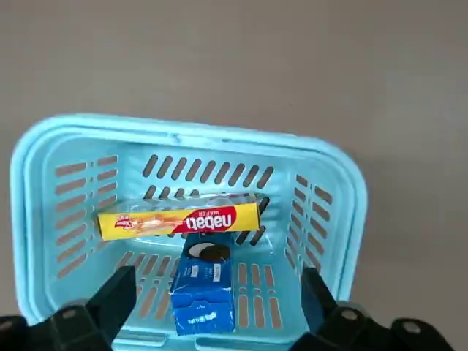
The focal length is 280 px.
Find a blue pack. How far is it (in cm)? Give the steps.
Position in the image: (205, 281)
Endpoints: (172, 284), (231, 284)
Apparent span = 231 - 172 = 59 px
Physical span ≈ 6.1 cm
Depth = focal length * physical span / apparent span = 280 * 6.1 / 59 = 28.9 cm
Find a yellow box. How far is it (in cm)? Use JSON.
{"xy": [178, 221], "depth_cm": 34.5}
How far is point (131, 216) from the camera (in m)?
0.346
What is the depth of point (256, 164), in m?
0.429
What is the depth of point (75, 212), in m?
0.327
